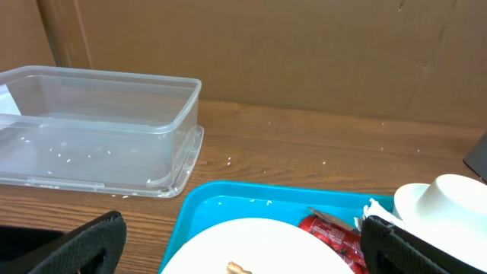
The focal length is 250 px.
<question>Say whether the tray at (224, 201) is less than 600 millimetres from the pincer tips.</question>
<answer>Yes.</answer>
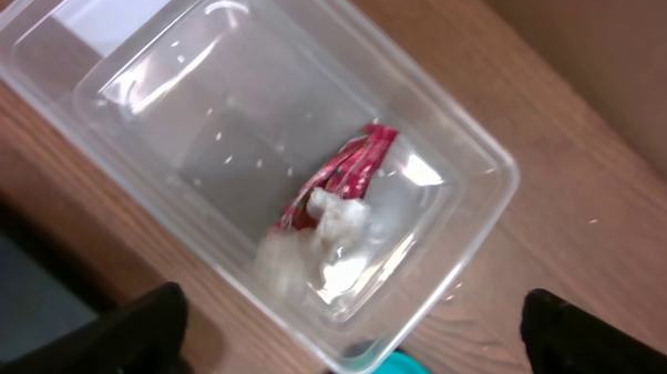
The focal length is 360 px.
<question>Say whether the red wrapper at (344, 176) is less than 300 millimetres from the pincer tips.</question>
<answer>Yes.</answer>
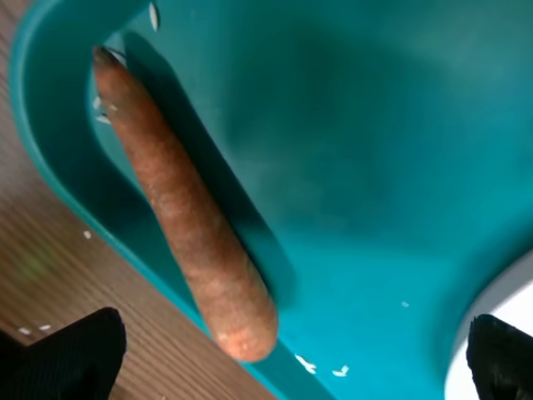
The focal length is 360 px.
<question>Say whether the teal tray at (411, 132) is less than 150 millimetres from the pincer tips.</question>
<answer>Yes.</answer>
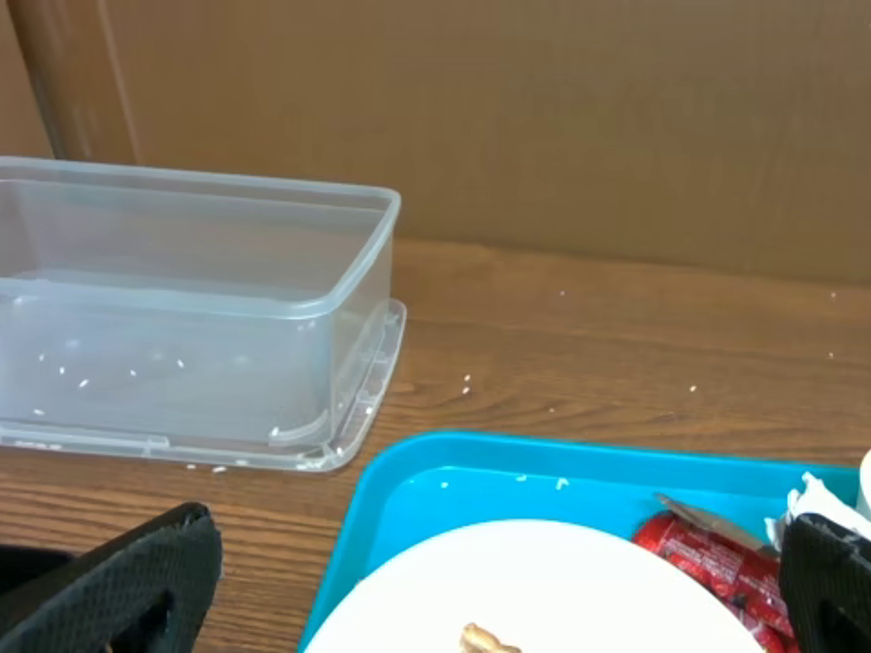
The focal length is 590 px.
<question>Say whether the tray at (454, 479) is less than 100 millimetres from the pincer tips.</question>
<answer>No.</answer>
